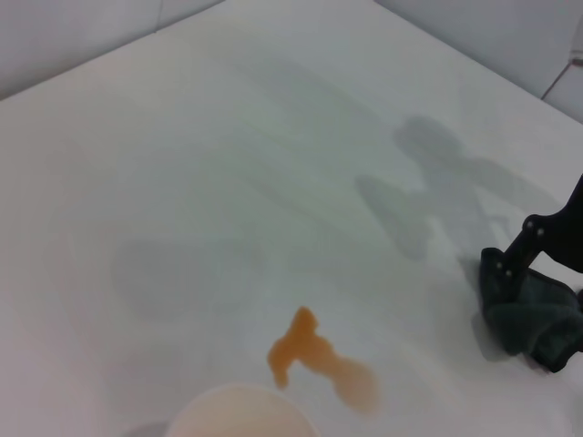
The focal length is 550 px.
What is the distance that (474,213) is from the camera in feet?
1.82

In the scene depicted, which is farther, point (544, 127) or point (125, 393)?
point (544, 127)

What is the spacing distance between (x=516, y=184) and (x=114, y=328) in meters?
0.47

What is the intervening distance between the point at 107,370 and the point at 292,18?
516 mm

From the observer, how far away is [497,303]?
0.45 meters

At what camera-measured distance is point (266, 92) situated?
1.849 feet

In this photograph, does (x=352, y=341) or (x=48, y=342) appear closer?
(x=48, y=342)

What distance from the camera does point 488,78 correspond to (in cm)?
78.6

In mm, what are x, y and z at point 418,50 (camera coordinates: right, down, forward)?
(182, -234, 766)

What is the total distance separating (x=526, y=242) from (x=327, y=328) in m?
0.17

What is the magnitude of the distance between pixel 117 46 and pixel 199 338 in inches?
12.40

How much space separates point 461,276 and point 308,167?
0.544 feet

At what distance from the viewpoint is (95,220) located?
15.07 inches

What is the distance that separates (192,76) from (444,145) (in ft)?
0.94

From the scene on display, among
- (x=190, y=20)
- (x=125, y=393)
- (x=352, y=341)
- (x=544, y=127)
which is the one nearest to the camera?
(x=125, y=393)

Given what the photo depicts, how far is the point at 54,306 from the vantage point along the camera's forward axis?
1.087 ft

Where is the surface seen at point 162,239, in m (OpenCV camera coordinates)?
(-0.087, 0.013, 0.393)

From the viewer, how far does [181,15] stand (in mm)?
591

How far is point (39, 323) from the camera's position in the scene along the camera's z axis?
1.054ft

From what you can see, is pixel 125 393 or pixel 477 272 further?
pixel 477 272

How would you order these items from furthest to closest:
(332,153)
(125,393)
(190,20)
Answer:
(190,20), (332,153), (125,393)

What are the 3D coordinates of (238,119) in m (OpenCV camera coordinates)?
(-0.044, -0.095, 0.516)

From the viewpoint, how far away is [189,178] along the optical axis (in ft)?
1.45
